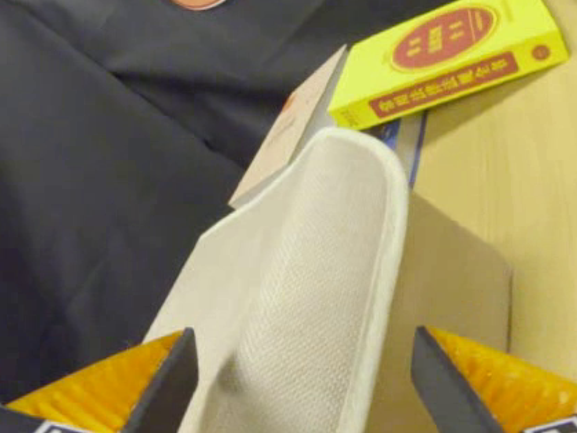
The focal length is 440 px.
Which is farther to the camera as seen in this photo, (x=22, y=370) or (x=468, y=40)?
(x=22, y=370)

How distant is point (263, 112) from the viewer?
1001 millimetres

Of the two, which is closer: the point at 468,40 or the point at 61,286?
the point at 468,40

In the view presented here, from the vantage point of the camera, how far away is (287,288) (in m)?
0.157

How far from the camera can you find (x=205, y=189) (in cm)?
107.3

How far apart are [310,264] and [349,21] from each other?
2.368 ft

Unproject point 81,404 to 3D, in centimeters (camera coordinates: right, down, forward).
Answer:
(-5.5, 6.1, 9.9)

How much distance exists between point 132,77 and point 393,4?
25.96 inches

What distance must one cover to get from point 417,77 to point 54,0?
0.970 m

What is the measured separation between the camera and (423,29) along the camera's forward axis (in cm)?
45.6

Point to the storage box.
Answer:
(449, 279)

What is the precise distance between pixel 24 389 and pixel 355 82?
3.474 ft

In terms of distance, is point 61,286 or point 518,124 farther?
point 61,286

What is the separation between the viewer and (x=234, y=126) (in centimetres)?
106.5

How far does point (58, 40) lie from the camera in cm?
95.8

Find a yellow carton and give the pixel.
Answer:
[449,51]

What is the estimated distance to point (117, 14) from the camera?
0.895m

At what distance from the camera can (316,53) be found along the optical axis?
819 mm

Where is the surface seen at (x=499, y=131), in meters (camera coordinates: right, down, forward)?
(0.201, -0.086, 0.383)
